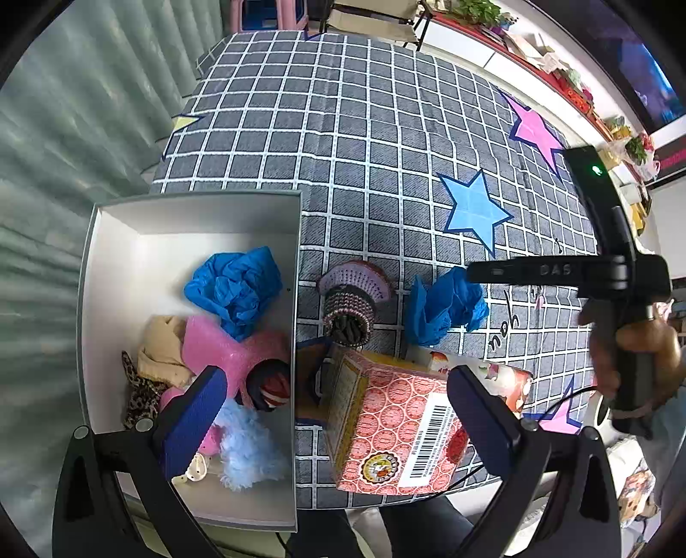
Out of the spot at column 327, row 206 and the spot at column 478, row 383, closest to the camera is the spot at column 478, row 383.
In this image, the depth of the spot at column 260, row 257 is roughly 22.0 cm.
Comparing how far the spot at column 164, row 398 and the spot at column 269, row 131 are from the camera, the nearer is the spot at column 164, row 398.
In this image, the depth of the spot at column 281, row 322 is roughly 26.3 cm.
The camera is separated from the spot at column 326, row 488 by 24.6 cm.
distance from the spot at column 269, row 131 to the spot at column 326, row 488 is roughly 44.3 cm
